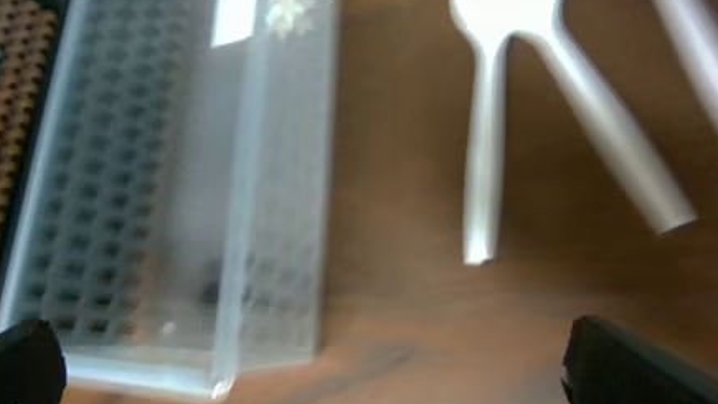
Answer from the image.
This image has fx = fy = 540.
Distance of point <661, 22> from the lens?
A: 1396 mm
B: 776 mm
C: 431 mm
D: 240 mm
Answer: D
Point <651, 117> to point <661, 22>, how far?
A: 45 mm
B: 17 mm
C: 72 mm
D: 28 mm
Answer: A
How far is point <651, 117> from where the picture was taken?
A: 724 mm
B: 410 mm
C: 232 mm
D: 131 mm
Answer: C
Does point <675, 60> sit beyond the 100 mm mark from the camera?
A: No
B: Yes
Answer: B
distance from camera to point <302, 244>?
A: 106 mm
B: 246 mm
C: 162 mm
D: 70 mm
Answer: B
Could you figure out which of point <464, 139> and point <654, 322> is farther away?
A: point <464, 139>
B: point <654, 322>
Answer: A
